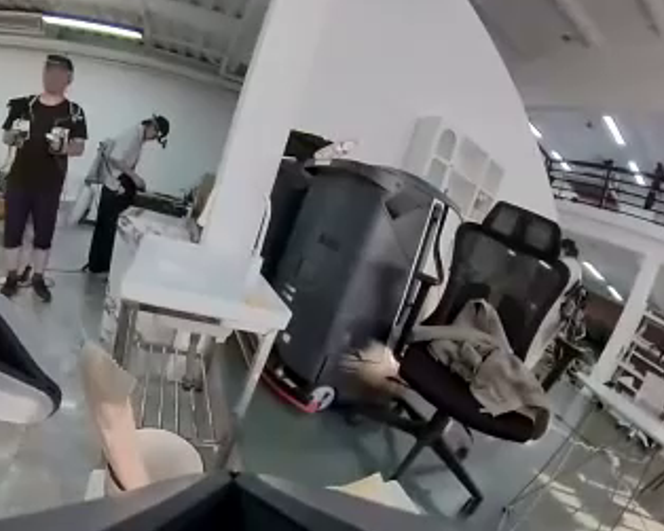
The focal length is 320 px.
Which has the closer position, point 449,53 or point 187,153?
point 449,53

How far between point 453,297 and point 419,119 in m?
1.969

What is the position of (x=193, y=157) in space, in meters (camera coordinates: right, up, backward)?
(-1.956, 1.663, -4.402)

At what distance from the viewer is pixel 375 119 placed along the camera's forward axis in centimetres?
263.1

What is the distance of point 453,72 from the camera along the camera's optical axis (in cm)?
287.4

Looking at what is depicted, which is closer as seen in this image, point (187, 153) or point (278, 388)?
point (278, 388)

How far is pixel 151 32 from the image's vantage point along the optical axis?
3.309 meters

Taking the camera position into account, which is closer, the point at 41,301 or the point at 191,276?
the point at 191,276

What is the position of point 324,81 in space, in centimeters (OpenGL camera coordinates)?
(0.0, 138.0, -234.4)

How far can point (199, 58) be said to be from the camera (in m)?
4.195

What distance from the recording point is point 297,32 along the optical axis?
1358 mm

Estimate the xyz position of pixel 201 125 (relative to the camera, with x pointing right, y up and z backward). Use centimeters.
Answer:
(-180.5, 213.5, -438.4)

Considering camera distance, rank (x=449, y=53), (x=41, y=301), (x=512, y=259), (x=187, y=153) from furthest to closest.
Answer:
(x=187, y=153) > (x=449, y=53) > (x=41, y=301) > (x=512, y=259)

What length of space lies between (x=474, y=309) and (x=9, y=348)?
1.458 metres

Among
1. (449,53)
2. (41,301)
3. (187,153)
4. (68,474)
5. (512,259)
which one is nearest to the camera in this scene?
(68,474)

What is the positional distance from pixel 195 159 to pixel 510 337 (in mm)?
4526

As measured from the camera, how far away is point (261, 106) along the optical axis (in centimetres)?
138.5

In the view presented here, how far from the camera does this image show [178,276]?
2.907 ft

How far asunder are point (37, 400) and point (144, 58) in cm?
530.1

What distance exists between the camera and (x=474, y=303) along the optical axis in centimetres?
134.5

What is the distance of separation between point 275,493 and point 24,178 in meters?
2.623

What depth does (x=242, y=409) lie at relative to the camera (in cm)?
96.4

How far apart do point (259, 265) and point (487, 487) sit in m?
1.458
